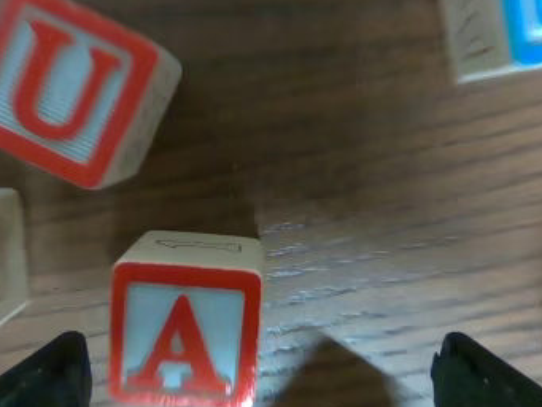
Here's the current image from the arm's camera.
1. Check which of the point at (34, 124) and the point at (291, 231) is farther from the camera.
point at (291, 231)
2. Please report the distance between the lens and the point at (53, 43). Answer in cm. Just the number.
9.3
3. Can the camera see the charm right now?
No
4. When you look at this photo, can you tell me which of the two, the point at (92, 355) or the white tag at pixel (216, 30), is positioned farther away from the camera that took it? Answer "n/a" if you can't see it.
n/a
